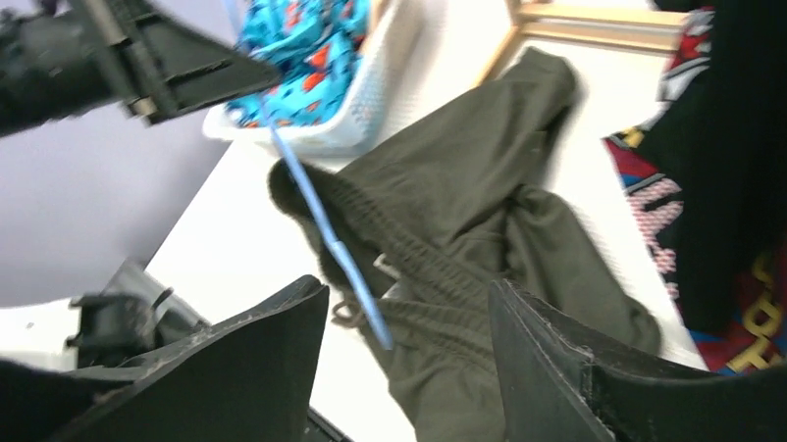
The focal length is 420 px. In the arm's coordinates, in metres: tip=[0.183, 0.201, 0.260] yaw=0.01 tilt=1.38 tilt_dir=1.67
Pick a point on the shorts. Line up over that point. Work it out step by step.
Shorts: at (460, 216)
Going straight down, the gripper lands at: (544, 385)
Gap right in the image ≈ -0.051 m
Gap up in the image ≈ 0.159 m
Image right, in the arm's axes = (cos(yaw), sin(yaw)) = (cos(0.01), sin(0.01)) = (1.000, 0.010)
Image up, in the arm's axes = (-sin(yaw), cos(yaw)) = (-0.010, 1.000)
Move = gap right * image right + gap up * image up = -0.051 * (1.000, 0.010) + 0.159 * (-0.010, 1.000) = (-0.053, 0.158) m
Target = tip + move = (0.183, 0.201) + (-0.053, 0.158) = (0.130, 0.359) m
Distance to move = sqrt((-0.053)^2 + 0.158^2) = 0.167 m
Lined up before the move (within 0.02 m)? 0.167 >= 0.02, so no
